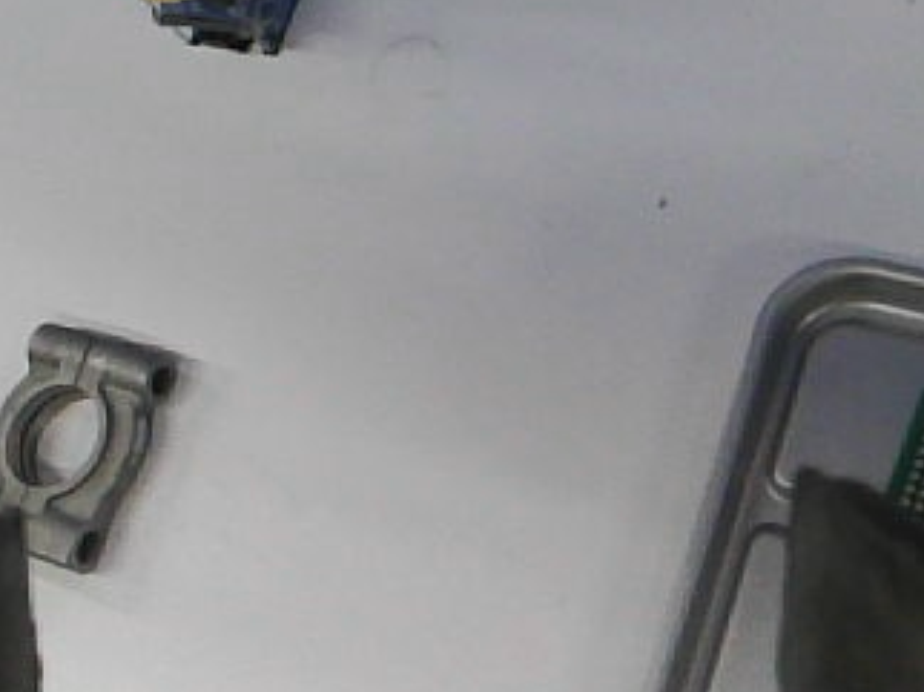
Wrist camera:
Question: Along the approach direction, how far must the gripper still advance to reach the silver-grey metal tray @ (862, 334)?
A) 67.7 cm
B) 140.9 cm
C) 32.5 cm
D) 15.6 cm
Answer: D) 15.6 cm

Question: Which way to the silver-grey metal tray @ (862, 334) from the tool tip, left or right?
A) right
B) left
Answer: A) right

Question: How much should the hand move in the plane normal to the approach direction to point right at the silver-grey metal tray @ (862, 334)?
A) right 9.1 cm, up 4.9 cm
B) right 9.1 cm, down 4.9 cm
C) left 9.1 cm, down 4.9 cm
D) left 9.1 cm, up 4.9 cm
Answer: B) right 9.1 cm, down 4.9 cm

